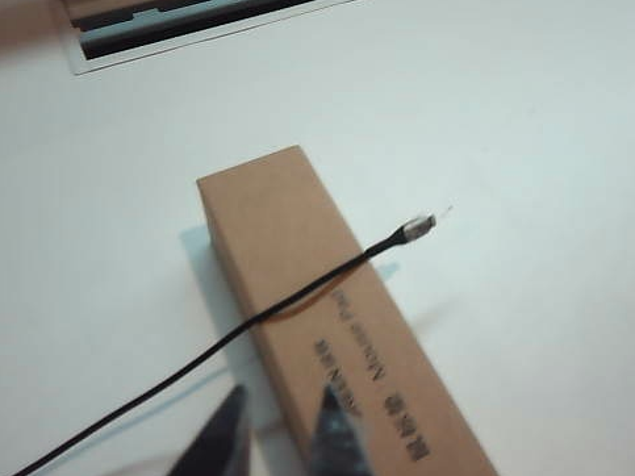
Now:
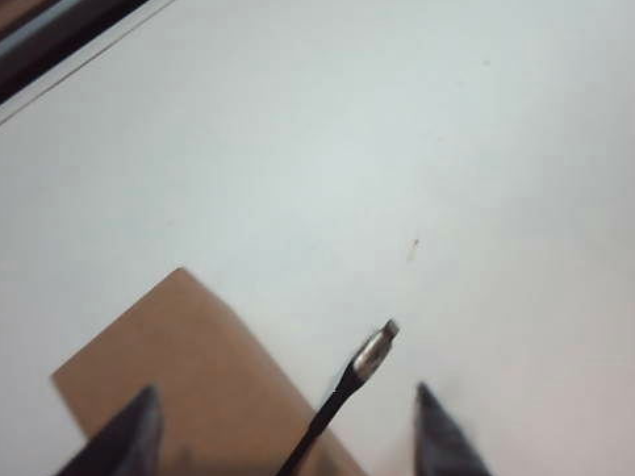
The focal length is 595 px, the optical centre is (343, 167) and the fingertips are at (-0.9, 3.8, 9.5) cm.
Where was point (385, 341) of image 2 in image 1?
[427, 225]
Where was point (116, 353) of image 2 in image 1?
[245, 178]
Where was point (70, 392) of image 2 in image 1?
[206, 192]
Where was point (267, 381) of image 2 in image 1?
[340, 223]
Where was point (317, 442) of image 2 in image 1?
[367, 263]
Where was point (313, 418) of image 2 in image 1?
[366, 249]
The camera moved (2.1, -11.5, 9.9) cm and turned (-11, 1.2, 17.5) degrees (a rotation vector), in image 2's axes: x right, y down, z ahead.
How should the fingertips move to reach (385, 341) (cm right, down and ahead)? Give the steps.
In image 1: (427, 225)
Lens distortion: small
Without the rotation = (427, 225) rotated by (11, -1.2, -17.5) degrees = (411, 86)
Shift in y = 86 - 341 = -255 px
Pixels from centre = 86 - 167 = -81 px
Depth = (focal length · move down - pixels from centre · move ahead) / shift = (595 · (-11.5) - (-81) · 9.9) / (-255) = (-6842.5 - (-801.9)) / (-255) = -6040.6 / (-255) = 23.7 cm
Right of the camera = (x - centre x) · depth / focal length = (385 - 343) · 23.7 / 595 = 1.7 cm
Down from the camera = (y - centre y) · depth / focal length = (341 - 167) · 23.7 / 595 = 6.9 cm
From the fingertips = (right, down, depth) - fingertips = (1.7, 6.9, 23.7) - (-0.9, 3.8, 9.5) = (2.6, 3.1, 14.2) cm
Would the fingertips close on that exact spot? no
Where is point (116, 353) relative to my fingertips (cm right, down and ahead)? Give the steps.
In image 1: (245, 178)
Lens distortion: small
Without the rotation = (245, 178) rotated by (11, -1.2, -17.5) degrees = (222, 96)
Shift in y = 96 - 353 = -257 px
Pixels from centre = 96 - 167 = -71 px
Depth = (focal length · move down - pixels from centre · move ahead) / shift = (595 · (-11.5) - (-71) · 9.9) / (-257) = (-6842.5 - (-702.9)) / (-257) = -6139.6 / (-257) = 23.9 cm
Right of the camera = (x - centre x) · depth / focal length = (116 - 343) · 23.9 / 595 = -9.1 cm
Down from the camera = (y - centre y) · depth / focal length = (353 - 167) · 23.9 / 595 = 7.5 cm
From the fingertips = (right, down, depth) - fingertips = (-9.1, 7.5, 23.9) - (-0.9, 3.8, 9.5) = (-8.2, 3.7, 14.4) cm
Would the fingertips close on that exact spot? no
